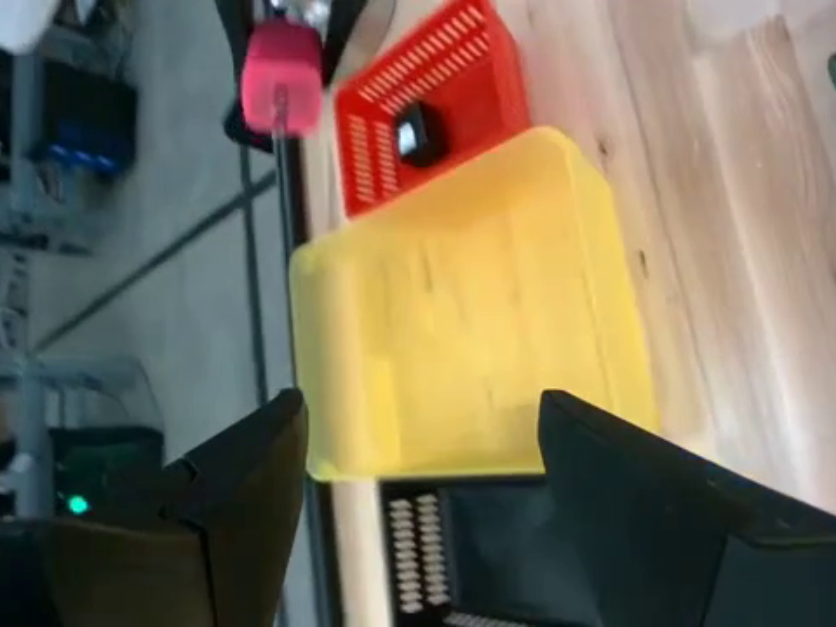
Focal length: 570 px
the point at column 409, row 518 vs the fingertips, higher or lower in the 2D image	lower
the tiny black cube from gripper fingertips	349 millimeters
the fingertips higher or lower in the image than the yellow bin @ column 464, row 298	lower
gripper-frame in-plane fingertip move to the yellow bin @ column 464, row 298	54 millimeters to the right; 74 millimeters down
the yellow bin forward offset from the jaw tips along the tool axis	306 millimeters
